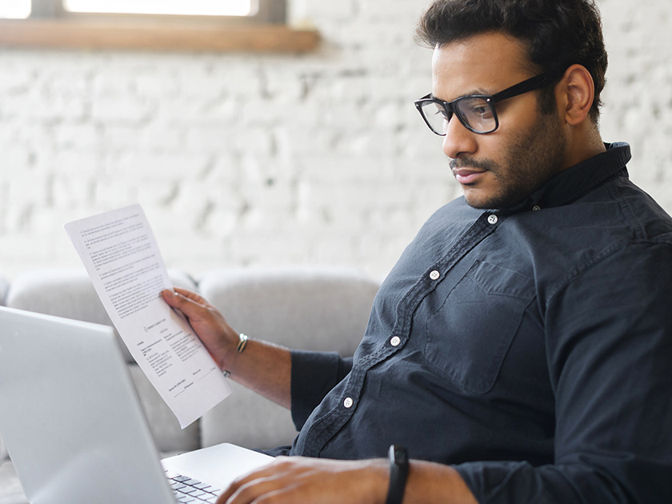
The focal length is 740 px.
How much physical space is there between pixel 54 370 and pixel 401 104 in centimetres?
174

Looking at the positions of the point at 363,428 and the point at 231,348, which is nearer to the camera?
the point at 363,428

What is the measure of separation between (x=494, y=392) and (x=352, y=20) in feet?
5.40

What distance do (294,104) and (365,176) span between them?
0.32 metres

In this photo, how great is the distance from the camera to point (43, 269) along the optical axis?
7.22 ft

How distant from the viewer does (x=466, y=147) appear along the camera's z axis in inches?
44.8

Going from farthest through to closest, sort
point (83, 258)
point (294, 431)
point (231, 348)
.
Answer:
point (294, 431) > point (231, 348) > point (83, 258)

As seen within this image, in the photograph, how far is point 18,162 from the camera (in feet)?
7.36

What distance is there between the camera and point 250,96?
2.32 meters

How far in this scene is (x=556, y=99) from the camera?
1.14m

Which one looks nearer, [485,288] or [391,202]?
[485,288]

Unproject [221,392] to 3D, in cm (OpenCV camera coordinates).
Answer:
(-19, 23, 123)

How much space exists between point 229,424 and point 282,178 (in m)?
0.86

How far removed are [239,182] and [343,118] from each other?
39 centimetres

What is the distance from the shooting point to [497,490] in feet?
2.66

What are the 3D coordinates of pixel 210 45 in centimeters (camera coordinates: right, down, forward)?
(-38, -62, 226)

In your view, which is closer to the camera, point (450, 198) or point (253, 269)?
point (253, 269)

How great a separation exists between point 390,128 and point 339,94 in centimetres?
20

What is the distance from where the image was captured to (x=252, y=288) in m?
1.85

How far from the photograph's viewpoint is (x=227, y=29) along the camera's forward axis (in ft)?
7.41

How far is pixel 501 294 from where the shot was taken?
103 cm

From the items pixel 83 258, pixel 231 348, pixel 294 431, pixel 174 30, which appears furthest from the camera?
pixel 174 30

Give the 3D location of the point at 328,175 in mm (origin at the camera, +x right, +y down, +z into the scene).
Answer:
(-24, -243, 2370)
